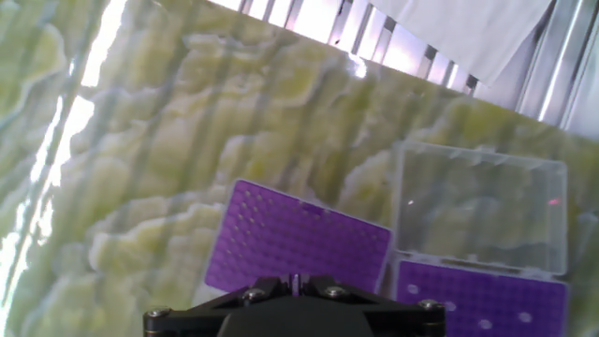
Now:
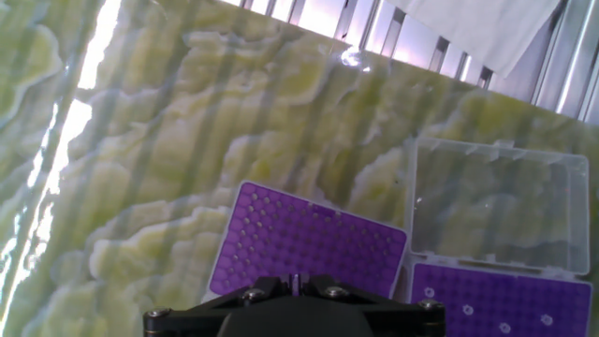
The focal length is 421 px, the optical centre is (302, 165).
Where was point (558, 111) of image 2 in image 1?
[540, 119]
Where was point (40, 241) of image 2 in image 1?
[42, 232]
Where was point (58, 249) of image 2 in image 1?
[59, 241]
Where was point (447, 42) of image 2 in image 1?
[435, 51]
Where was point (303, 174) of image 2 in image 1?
[295, 174]
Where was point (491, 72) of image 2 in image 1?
[477, 80]
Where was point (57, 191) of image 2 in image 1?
[59, 184]
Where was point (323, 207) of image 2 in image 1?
[313, 205]
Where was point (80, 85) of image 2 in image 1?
[83, 83]
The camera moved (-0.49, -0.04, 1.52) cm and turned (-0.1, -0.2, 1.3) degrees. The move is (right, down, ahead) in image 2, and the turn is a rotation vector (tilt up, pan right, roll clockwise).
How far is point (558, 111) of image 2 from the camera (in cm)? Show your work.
Match in image 1: (540, 119)
Lens distortion: small
With the camera's turn undone = (540, 119) rotated by (0.1, 0.2, -1.3) degrees = (541, 113)
Disparity in x = 541 - 558 = -17 px
Pixels from centre = 541 - 302 = 239 px
Depth = (focal length * move right - pixels from centre * move ahead) / disparity = (421 * (-0.49) - 239 * 1.52) / (-17) = (-206.29 - 363.28) / (-17) = -569.57 / (-17) = 33.5 cm
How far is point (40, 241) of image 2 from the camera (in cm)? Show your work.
Match in image 1: (42, 232)
Lens distortion: small
With the camera's turn undone = (42, 232) rotated by (0.1, 0.2, -1.3) degrees = (46, 237)
Disparity in x = 46 - 40 = 6 px, too small to triangulate
Depth by eye: about 34.0 cm
